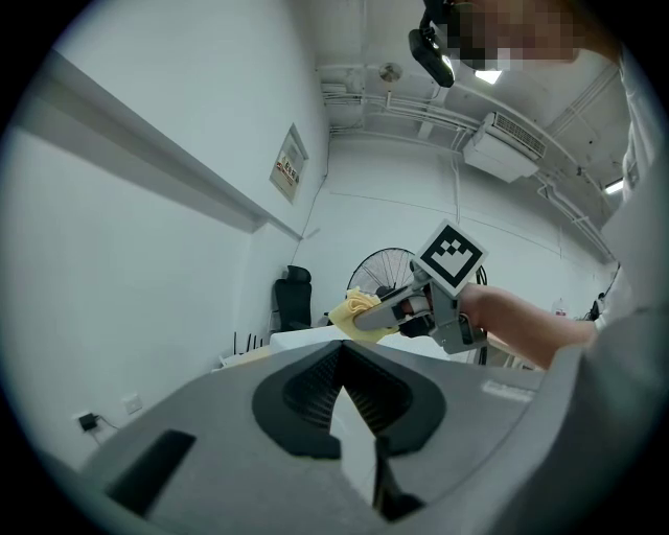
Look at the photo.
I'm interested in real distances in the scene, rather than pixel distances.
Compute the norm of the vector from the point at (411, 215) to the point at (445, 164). 3.3 feet.
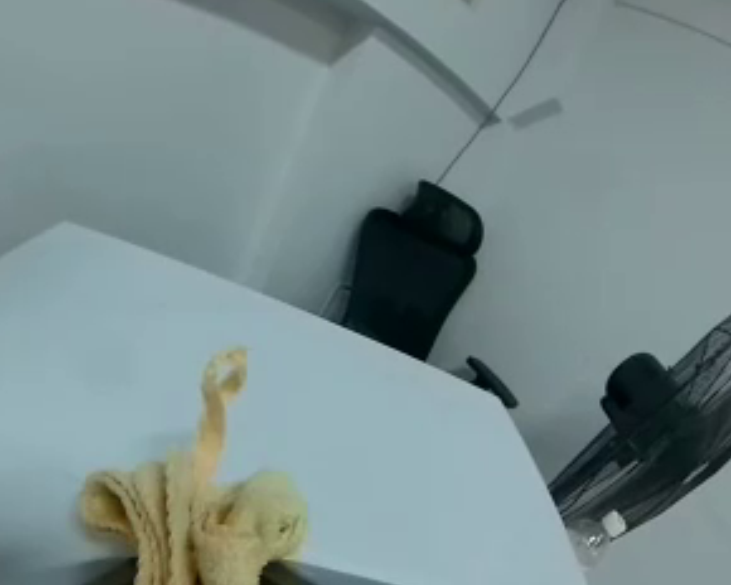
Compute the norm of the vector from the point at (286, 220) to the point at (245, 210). 0.4 feet.
